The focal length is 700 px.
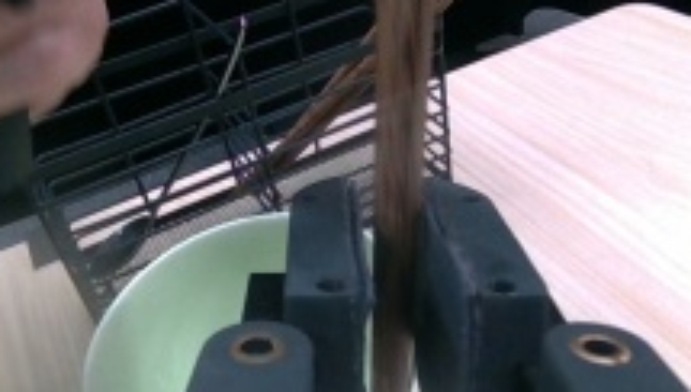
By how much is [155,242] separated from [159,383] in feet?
0.428

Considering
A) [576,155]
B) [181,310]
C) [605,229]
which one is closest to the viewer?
[181,310]

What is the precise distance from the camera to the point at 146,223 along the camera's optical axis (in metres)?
0.384

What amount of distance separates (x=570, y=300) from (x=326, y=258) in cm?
29.1

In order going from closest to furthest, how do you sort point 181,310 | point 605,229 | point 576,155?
1. point 181,310
2. point 605,229
3. point 576,155

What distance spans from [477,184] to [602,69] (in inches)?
6.70

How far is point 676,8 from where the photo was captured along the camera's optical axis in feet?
4.725

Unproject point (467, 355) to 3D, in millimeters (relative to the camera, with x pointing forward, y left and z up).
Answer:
(77, -13, -18)

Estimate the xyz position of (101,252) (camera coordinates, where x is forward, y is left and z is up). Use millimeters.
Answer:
(377, 134, -31)

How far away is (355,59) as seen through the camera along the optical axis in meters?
0.318

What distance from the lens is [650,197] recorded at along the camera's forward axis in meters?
0.405

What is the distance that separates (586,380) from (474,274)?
19 millimetres

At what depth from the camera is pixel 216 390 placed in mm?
65

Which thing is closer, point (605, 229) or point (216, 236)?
point (216, 236)

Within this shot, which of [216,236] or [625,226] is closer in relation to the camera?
[216,236]

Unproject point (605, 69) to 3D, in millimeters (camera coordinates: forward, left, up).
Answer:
(529, -195, 95)

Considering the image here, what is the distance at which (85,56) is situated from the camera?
0.514ft

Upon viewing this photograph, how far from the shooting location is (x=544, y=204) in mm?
414

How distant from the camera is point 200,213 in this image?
425 mm

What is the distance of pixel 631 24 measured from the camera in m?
0.585

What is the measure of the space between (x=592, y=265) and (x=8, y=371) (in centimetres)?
31.4

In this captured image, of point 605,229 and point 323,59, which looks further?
point 605,229

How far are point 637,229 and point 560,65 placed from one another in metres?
0.202
